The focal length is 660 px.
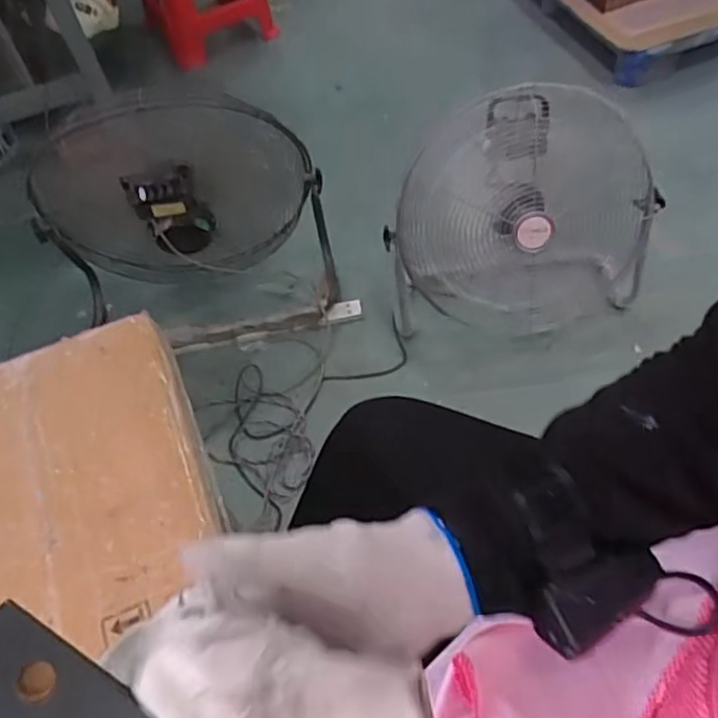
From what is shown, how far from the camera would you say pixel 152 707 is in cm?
26.6

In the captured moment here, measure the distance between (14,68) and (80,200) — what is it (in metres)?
0.83

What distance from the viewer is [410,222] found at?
1.26 m

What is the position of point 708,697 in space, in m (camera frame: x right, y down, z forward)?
(0.195, 0.189, 0.368)

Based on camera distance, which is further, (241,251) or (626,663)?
(241,251)

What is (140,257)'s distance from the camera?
145.5 centimetres

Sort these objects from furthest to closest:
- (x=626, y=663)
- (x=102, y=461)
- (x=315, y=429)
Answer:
(x=315, y=429)
(x=102, y=461)
(x=626, y=663)

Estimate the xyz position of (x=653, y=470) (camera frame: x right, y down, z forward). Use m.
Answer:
(0.158, 0.060, 0.352)

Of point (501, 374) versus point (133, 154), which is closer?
point (133, 154)

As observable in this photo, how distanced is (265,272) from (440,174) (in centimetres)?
51.1

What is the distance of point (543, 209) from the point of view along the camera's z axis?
1.20 m

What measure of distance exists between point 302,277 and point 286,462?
45.7 centimetres

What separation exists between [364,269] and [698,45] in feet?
3.50

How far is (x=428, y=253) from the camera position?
135.8 cm

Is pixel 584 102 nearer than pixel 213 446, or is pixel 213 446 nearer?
pixel 584 102

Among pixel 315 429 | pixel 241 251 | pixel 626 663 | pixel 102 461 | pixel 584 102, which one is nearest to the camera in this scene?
pixel 626 663

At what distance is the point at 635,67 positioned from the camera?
5.552 feet

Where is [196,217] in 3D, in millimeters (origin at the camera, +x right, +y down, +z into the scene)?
(-311, -271, 1259)

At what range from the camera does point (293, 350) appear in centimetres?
149.8

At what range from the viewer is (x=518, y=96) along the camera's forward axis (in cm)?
114.9

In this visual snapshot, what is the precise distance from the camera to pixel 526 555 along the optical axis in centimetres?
34.4

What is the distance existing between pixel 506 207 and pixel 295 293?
1.952 feet

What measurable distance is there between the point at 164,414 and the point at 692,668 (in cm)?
40.6
